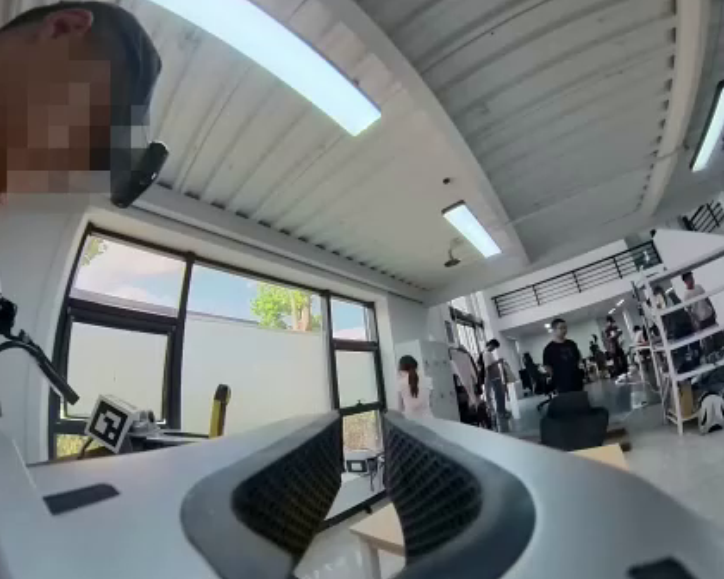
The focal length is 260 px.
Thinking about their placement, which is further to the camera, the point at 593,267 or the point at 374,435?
the point at 593,267

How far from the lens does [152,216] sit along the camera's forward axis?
1.766 m

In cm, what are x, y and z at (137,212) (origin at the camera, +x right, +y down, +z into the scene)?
(-179.5, -60.5, 166.5)

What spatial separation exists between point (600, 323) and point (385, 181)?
6510 millimetres

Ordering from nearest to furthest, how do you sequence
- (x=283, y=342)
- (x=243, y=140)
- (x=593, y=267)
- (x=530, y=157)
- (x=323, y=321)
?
1. (x=243, y=140)
2. (x=530, y=157)
3. (x=283, y=342)
4. (x=323, y=321)
5. (x=593, y=267)

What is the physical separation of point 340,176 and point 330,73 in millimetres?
1071

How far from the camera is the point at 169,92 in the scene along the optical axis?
3.680 feet

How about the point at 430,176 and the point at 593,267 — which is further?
the point at 593,267

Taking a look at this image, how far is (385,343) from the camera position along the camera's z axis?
3.759m

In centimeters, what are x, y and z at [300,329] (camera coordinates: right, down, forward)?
(-72.5, 48.2, 303.5)

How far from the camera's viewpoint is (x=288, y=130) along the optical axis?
154.3 centimetres

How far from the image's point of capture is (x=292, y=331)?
9.644 ft

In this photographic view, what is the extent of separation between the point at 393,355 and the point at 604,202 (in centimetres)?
344.9

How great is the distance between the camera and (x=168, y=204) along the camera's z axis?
1798 mm

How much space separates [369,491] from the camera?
2.478 metres

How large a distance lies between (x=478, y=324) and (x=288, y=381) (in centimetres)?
439.8

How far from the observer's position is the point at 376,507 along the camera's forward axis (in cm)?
239.1

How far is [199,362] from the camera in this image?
81.73 inches

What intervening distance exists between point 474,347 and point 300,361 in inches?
166.37

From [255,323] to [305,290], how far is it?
0.817 meters

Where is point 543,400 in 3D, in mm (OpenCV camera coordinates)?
(3895, 2407, 4703)

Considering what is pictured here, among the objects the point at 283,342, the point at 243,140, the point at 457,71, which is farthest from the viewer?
the point at 283,342

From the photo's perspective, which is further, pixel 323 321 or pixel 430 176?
pixel 323 321
